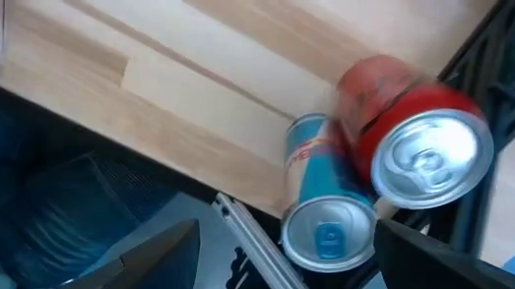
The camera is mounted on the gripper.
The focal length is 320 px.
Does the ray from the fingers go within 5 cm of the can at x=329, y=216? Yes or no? Yes.
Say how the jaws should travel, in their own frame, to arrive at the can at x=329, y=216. Right by 2.7 cm, then down by 2.3 cm, then forward by 5.5 cm.
